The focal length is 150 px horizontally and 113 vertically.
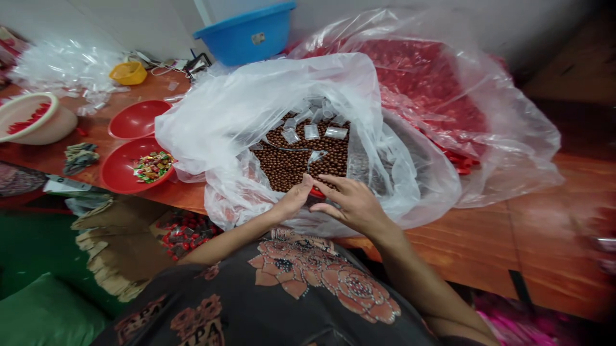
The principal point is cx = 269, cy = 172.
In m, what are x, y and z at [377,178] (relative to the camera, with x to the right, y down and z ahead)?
(0.234, 0.017, 0.327)

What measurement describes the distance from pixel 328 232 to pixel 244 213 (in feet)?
0.693

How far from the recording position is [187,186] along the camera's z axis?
500mm

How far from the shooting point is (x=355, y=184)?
0.258 metres

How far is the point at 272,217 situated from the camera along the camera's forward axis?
0.270 metres

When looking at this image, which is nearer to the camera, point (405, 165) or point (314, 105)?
point (405, 165)

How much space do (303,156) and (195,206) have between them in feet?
1.268

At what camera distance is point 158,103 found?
0.565m

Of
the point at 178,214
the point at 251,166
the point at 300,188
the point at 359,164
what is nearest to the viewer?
the point at 300,188

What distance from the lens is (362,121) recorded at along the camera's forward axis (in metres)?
0.333

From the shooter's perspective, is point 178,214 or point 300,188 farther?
point 178,214

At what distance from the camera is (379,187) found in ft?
1.070

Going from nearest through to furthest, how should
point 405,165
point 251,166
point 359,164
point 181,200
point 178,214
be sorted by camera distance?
point 405,165 < point 359,164 < point 251,166 < point 181,200 < point 178,214

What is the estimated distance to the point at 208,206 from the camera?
35.2cm

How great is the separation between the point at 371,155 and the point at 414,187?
0.111m

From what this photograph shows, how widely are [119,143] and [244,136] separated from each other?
62.8 centimetres

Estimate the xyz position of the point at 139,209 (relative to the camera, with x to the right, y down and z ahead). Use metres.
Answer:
(-0.663, 0.248, 0.770)

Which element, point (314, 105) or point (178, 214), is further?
point (178, 214)

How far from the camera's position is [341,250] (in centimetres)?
31.0

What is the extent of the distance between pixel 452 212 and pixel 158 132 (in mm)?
741

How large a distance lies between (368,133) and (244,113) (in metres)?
0.275

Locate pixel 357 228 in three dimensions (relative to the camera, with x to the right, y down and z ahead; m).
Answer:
(0.140, 0.115, 0.239)

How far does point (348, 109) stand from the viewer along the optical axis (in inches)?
14.64
